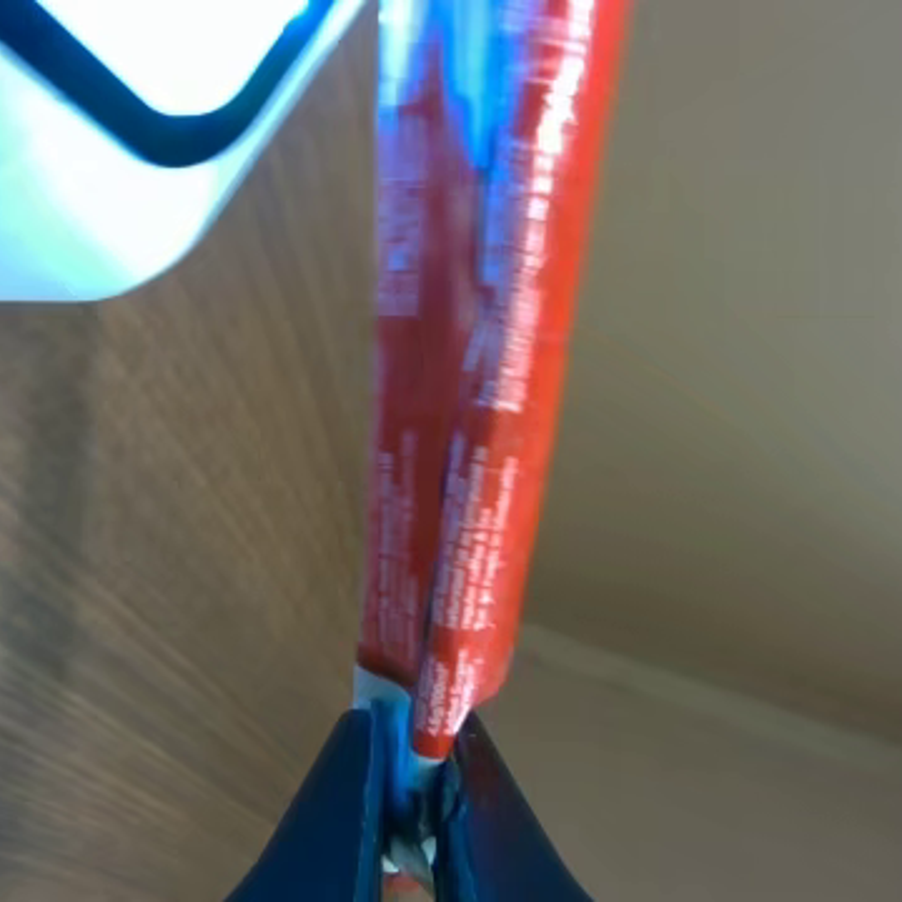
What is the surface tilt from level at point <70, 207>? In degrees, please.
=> 41
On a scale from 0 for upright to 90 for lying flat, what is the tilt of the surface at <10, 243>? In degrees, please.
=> 26
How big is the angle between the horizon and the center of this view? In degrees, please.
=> 16
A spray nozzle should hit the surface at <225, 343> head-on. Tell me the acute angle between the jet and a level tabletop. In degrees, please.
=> 90
